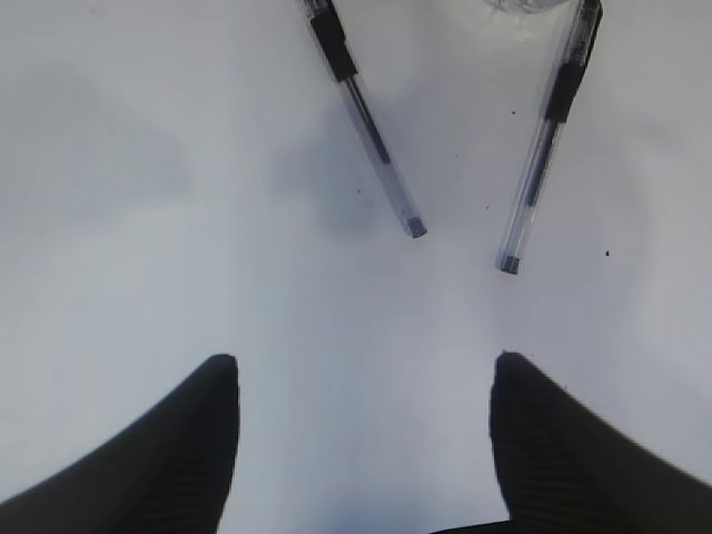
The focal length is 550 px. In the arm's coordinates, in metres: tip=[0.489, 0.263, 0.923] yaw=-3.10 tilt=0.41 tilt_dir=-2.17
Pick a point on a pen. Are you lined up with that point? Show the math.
Pen: pixel (584, 22)
Spot straight below the gripper: (285, 301)
Gap right in the image ~ 0.153 m
Gap up in the image ~ 0.143 m
Image right, in the arm's axes = (cos(yaw), sin(yaw)) = (cos(-3.10), sin(-3.10)) = (-0.999, -0.042)
Image up, in the arm's axes = (-sin(yaw), cos(yaw)) = (0.042, -0.999)
Move = gap right * image right + gap up * image up = 0.153 * (-0.999, -0.042) + 0.143 * (0.042, -0.999) = (-0.147, -0.149) m
New position = tip + move = (0.489, 0.263) + (-0.147, -0.149) = (0.342, 0.114) m
Distance to move = sqrt((-0.147)**2 + (-0.149)**2) = 0.209 m
Lined up (within 0.02 m)? 0.209 >= 0.02, so no
